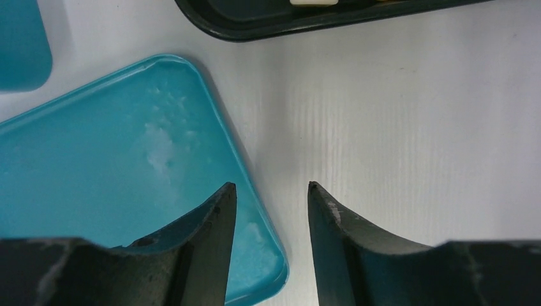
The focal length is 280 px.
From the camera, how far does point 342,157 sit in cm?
19.4

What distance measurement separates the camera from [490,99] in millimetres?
189

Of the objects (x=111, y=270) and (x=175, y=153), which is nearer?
(x=111, y=270)

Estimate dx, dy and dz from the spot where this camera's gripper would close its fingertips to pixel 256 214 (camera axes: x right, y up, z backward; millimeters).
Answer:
(-11, -25, -50)

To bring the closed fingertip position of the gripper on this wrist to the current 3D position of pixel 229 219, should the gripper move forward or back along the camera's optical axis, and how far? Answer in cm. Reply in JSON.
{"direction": "back", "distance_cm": 3.1}

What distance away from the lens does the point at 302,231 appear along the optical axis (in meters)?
0.205

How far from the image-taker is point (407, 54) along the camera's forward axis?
0.180 metres

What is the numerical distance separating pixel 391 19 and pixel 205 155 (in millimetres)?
150

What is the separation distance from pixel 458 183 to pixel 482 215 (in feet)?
0.117

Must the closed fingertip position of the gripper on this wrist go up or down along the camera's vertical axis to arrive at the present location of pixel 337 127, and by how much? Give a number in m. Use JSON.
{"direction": "up", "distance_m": 0.037}

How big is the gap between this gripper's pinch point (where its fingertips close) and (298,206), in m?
0.058

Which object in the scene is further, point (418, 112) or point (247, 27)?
point (418, 112)

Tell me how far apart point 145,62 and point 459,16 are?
0.203 meters

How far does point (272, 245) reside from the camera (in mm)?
206

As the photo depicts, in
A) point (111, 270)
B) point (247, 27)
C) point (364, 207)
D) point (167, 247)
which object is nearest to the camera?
point (111, 270)

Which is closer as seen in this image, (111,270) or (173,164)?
(111,270)

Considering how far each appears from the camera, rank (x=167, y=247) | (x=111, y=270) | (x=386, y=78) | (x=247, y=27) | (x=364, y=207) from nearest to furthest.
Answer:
(x=111, y=270), (x=167, y=247), (x=247, y=27), (x=386, y=78), (x=364, y=207)

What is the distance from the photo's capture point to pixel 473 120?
0.192 meters

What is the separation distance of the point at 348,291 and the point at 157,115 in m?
0.159

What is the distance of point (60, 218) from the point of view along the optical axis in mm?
194

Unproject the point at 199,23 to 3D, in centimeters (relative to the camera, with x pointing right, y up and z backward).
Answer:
(-4.1, 7.1, -14.9)

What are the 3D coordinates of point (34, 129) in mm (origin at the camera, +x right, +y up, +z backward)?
(-158, 16, -178)

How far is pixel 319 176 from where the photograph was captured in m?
0.196

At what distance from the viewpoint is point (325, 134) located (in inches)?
7.46

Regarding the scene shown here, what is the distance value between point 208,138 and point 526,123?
0.735 feet

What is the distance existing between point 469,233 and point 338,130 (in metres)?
0.135

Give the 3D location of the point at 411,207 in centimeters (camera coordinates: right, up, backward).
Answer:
(10.2, -4.0, -20.5)
